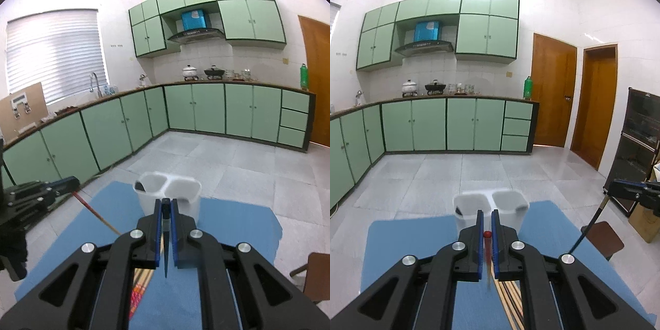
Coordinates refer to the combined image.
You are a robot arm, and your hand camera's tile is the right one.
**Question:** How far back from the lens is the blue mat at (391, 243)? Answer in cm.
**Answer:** About 29.5 cm.

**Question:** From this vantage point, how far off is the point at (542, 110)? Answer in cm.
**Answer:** About 254.1 cm.

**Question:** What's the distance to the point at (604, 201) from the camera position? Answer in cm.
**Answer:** About 16.8 cm.

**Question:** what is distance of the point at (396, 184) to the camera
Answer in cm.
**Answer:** About 133.3 cm.

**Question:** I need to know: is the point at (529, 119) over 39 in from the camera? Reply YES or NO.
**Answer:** YES.

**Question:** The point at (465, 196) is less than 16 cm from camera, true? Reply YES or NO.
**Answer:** NO.

